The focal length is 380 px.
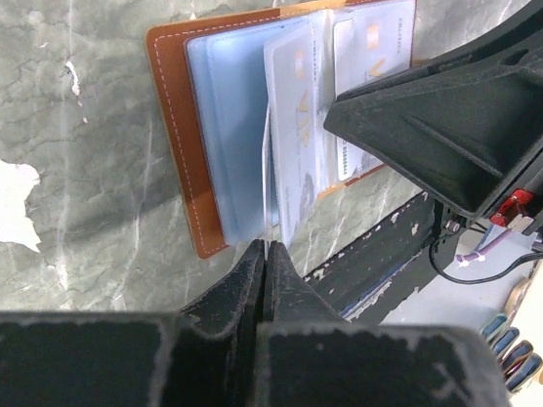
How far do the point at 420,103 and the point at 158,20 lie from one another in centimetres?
10.7

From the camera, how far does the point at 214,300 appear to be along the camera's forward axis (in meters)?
0.088

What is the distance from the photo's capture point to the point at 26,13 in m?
0.114

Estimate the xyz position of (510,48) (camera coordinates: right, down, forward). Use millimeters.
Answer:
(90, -58, 139)

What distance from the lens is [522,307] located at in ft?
2.368

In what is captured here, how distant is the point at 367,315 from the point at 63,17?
292 millimetres

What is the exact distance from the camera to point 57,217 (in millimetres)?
141

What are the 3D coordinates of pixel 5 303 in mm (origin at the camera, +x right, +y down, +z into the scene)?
(-97, 36, 141)

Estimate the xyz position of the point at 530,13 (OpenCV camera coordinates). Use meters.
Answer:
(0.103, -0.076, 0.146)

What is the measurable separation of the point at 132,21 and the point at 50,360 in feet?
0.419

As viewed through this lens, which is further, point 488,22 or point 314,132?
point 488,22

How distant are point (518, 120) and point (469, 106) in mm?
19

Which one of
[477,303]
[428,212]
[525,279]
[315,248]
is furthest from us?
[525,279]

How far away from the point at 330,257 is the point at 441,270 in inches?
6.82

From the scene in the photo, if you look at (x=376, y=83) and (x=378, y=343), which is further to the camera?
(x=376, y=83)

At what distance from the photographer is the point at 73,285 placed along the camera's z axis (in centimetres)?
15.5

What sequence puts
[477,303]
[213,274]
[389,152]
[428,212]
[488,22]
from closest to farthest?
1. [389,152]
2. [213,274]
3. [488,22]
4. [428,212]
5. [477,303]

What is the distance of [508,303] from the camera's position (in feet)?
2.232

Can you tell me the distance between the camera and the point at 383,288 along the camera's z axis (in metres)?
0.319

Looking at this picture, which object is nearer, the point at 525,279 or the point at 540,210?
the point at 540,210

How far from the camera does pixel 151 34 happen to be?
0.445 feet

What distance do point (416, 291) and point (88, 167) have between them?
32.9cm

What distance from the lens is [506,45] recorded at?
152mm
